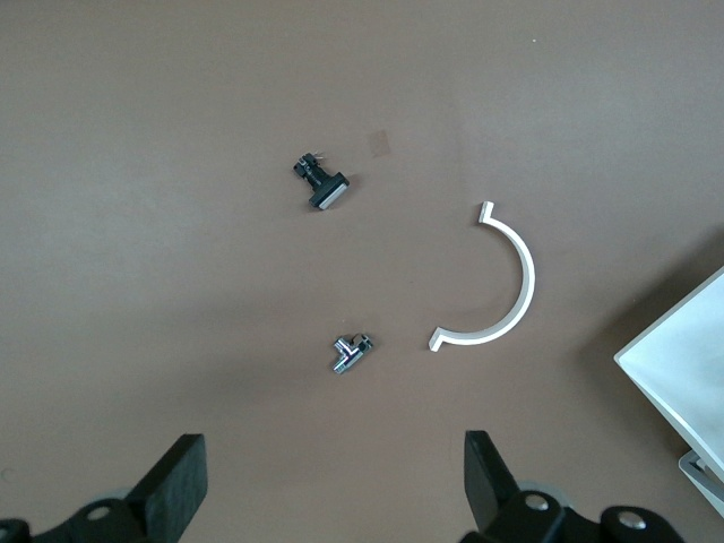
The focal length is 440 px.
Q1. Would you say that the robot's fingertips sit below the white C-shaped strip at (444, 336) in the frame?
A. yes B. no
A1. A

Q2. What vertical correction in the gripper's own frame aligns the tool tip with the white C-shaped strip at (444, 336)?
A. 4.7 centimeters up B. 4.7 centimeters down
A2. B

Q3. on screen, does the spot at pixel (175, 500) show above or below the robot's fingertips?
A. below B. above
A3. A

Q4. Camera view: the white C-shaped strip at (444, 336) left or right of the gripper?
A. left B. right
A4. B

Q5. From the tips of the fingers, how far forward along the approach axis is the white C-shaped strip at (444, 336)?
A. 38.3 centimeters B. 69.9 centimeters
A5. A

